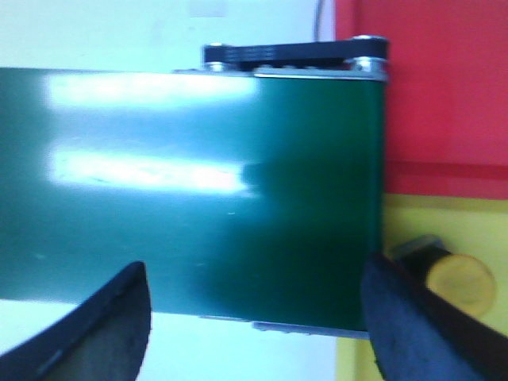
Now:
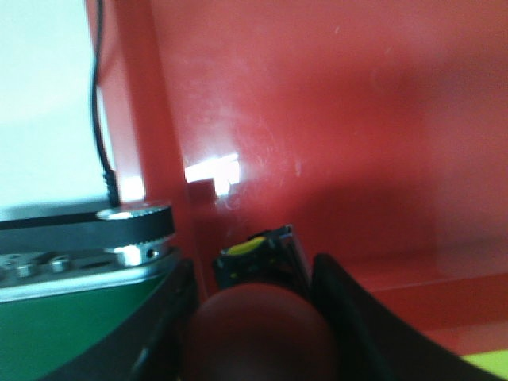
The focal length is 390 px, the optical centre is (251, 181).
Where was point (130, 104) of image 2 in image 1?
out of view
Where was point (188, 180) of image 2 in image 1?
hidden
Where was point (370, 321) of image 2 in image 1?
on the gripper
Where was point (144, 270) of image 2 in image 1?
[371, 73]
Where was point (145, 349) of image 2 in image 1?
on the gripper
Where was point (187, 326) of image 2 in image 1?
on the gripper
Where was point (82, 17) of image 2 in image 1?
out of view
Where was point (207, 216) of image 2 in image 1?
hidden
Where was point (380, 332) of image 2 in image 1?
on the gripper
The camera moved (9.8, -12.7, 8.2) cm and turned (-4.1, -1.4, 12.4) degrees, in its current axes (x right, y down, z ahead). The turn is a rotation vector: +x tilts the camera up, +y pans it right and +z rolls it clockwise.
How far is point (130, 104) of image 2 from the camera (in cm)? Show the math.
In image 1: out of view, so can't triangulate
Depth ~ 17.9 cm
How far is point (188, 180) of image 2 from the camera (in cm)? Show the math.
In image 1: hidden, so can't triangulate
Depth ~ 21.0 cm
